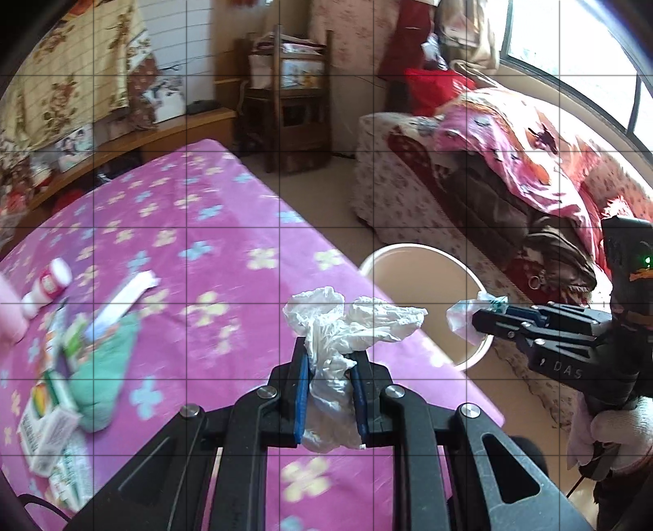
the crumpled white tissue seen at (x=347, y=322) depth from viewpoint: 11.9 centimetres
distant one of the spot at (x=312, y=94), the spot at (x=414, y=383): The spot at (x=312, y=94)
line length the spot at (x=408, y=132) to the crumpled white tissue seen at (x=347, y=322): 75.3 centimetres
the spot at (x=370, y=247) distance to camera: 101.4 centimetres
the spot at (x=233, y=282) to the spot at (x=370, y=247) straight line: 80.5 centimetres
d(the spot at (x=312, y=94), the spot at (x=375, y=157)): 76.6 centimetres
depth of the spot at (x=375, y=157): 83.0 centimetres
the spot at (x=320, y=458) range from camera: 16.7 centimetres
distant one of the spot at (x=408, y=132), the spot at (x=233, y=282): The spot at (x=408, y=132)
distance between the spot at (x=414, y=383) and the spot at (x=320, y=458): 11.2 centimetres
